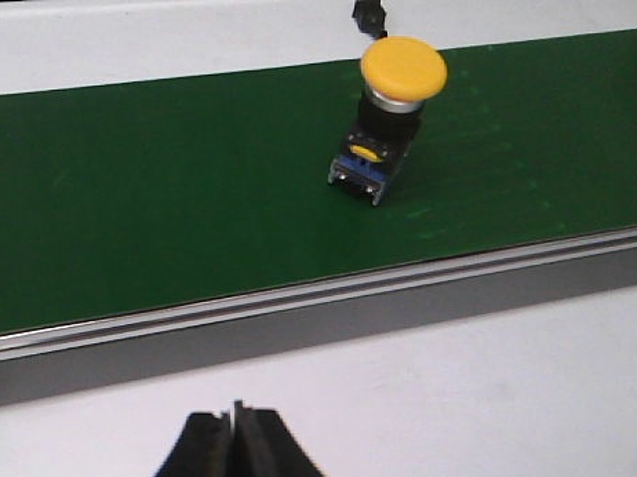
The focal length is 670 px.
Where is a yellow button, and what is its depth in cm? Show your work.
Position in the image: (403, 68)
Opposite edges: (361, 68), (446, 68)
Size in the image = 446 - 361 = 85 px
Real size ≈ 3.7 cm
Distance = focal length × real size / size in the image = 670 × 3.7 / 85 = 29.2 cm
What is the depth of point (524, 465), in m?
0.359
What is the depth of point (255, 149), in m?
0.369
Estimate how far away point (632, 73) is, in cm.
42.2
